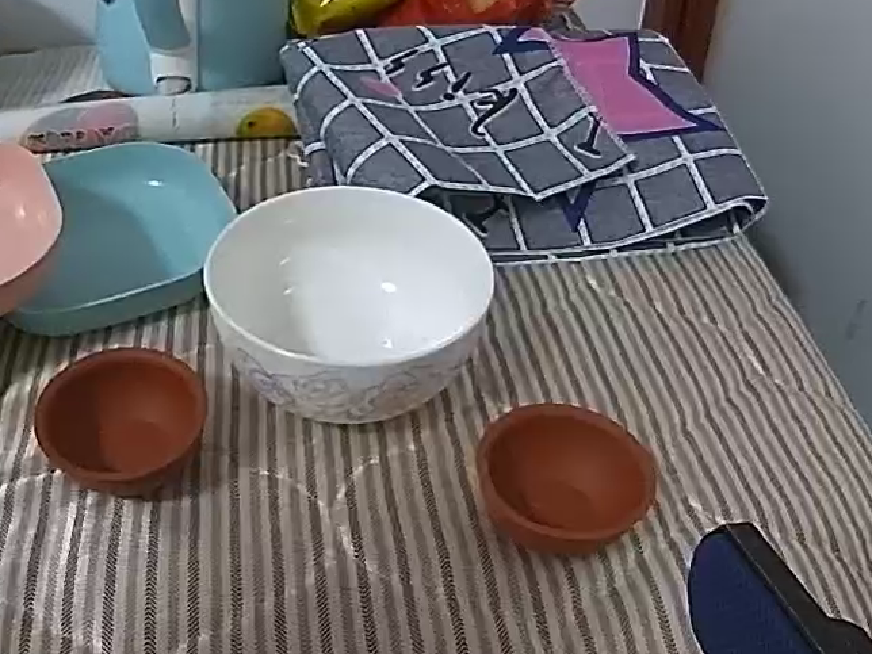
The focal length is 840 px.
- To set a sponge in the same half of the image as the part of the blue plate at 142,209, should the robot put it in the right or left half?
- Left.
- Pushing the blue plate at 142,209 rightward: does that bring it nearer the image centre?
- Yes.
